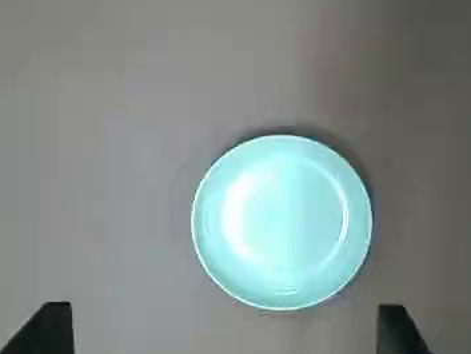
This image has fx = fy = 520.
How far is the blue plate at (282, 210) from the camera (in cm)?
58.4
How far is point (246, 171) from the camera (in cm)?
59.1
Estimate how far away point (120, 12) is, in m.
0.58
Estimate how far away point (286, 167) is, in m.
0.59
